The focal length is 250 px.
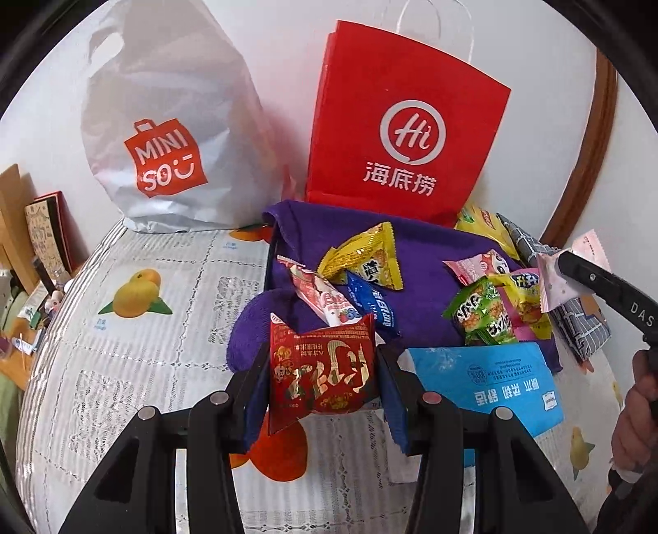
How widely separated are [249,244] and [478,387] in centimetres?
26.5

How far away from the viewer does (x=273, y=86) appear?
0.282m

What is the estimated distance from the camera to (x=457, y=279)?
0.983 feet

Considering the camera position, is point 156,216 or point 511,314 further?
point 156,216

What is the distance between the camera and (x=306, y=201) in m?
0.308

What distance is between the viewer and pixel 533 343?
0.557ft

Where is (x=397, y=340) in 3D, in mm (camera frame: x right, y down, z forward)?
(64, 49, 215)

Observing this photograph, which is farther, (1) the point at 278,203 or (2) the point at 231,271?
(1) the point at 278,203

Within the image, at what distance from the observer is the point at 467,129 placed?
0.231 m

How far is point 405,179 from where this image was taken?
0.944 ft

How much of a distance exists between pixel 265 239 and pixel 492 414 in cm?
28.3

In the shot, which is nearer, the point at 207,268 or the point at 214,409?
the point at 214,409

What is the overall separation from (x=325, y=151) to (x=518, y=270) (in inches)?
10.77

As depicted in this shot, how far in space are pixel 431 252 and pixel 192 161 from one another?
1.049 feet

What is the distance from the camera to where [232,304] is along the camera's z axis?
0.717 ft

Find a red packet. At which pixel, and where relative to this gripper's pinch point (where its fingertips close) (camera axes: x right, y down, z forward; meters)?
(323, 372), offset (0.000, -0.001, -0.037)

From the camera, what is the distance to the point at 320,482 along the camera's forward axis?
0.129 meters

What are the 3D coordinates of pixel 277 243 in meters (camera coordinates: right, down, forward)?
(-0.047, -0.042, 0.250)
